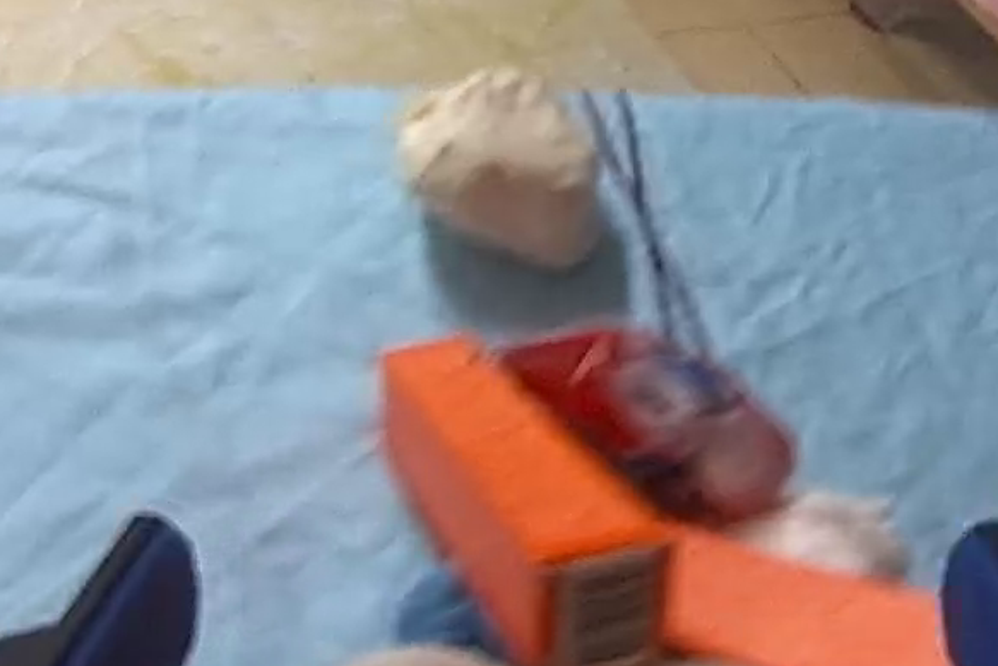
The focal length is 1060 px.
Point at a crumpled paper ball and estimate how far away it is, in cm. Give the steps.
Pixel: (497, 182)
Edge pixels: (405, 111), (601, 209)
Size in pixels = √((601 - 405)² + (209 - 111)²) = 219 px
Actual size ≈ 5.6 cm
Distance from the camera = focal length × actual size / size in pixels = 1060 × 5.6 / 219 = 27.1 cm
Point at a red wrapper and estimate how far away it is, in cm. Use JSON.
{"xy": [659, 418], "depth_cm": 20.6}
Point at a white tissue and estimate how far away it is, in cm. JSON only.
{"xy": [843, 536], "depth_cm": 21.7}
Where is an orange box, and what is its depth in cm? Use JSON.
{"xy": [524, 517], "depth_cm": 16.4}
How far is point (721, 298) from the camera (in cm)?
29.1
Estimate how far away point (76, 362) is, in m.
0.23
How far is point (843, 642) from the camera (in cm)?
16.7
